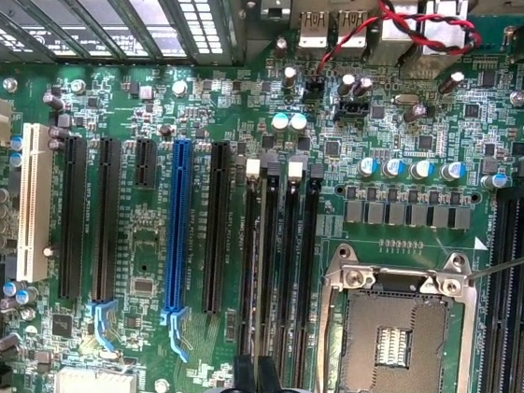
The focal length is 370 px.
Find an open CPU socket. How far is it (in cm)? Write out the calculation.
Position in the image: (393, 341)
Edges: (323, 332), (471, 344)
Span in the image = sqrt((471 - 323)**2 + (344 - 332)**2) = 148 px
Real span ~ 7.5 cm
Distance = focal length * real span / span in the image = 370 * 7.5 / 148 = 18.8 cm
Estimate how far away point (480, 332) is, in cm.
18.5
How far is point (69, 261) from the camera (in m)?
0.201
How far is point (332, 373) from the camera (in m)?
0.194
